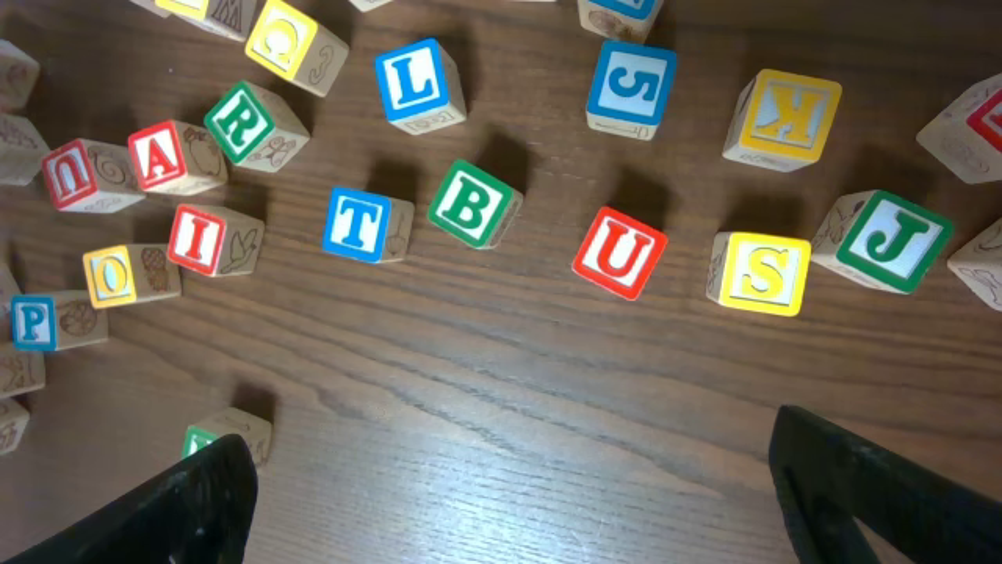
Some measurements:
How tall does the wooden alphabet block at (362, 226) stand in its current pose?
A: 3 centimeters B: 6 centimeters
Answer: A
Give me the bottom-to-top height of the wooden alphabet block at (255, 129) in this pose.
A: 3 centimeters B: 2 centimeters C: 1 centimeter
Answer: A
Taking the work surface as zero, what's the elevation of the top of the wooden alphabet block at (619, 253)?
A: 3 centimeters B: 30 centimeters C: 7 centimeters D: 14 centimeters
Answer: A
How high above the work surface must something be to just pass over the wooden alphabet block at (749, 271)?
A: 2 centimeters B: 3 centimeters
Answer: B
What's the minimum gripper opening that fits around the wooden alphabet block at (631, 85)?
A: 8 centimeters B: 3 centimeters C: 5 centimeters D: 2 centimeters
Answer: B
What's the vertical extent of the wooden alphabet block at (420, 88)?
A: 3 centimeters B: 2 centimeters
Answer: A
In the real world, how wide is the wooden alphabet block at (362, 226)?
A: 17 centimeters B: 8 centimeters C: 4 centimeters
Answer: C
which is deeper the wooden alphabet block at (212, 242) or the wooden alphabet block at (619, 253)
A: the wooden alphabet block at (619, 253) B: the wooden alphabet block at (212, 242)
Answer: B
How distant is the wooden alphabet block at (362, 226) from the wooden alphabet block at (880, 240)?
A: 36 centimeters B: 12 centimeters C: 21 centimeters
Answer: C
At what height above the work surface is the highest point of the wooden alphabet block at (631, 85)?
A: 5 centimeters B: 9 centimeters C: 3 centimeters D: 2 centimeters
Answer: C
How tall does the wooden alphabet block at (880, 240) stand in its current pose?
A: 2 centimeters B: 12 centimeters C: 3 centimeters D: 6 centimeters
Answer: C
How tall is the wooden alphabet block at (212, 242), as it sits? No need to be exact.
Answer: 3 centimeters
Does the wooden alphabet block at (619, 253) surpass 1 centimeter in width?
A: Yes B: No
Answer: A
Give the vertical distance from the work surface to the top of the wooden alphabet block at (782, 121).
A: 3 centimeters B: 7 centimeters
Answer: A
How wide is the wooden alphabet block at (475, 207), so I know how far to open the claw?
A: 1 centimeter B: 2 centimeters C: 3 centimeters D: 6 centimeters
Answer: C
